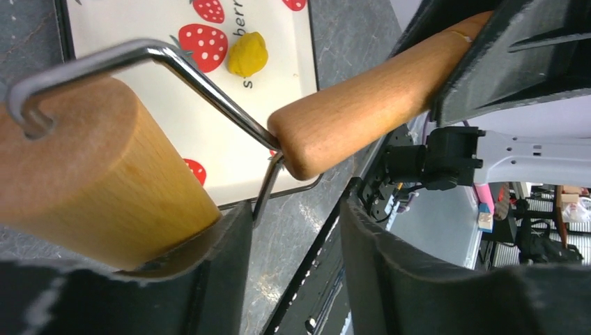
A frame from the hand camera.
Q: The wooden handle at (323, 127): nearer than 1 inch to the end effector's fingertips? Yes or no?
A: no
